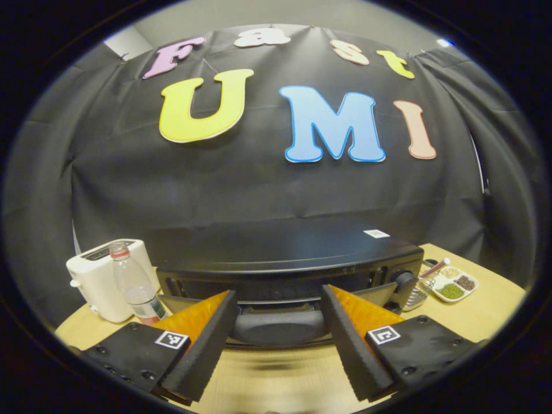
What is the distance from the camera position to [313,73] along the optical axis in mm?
516

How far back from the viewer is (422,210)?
55.1cm

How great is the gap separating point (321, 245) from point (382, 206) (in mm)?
428

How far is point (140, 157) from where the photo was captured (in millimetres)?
483

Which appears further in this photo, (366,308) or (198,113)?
(198,113)

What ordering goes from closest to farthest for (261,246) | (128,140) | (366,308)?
(366,308)
(261,246)
(128,140)

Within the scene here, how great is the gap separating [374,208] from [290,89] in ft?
1.767

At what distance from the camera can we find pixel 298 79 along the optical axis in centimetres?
51.4

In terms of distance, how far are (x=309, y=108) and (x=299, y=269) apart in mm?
571

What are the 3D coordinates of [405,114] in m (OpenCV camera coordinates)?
(0.557, -0.457, 0.545)

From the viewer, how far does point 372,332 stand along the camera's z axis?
0.062 m

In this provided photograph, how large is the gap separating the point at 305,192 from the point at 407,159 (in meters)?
0.443

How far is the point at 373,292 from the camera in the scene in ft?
0.453

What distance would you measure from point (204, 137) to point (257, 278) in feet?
1.670

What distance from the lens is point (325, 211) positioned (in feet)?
1.786

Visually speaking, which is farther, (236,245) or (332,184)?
(332,184)

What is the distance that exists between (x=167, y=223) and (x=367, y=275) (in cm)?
57.4

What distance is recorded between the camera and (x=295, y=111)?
1.712 ft

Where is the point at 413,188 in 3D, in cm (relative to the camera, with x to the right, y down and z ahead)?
(51.4, -8.0, 54.6)

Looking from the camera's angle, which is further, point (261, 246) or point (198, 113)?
point (198, 113)

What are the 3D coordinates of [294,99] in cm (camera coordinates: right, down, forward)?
(6.4, -40.9, 51.8)

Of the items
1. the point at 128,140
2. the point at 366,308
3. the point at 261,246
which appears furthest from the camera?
the point at 128,140

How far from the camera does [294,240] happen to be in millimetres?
270
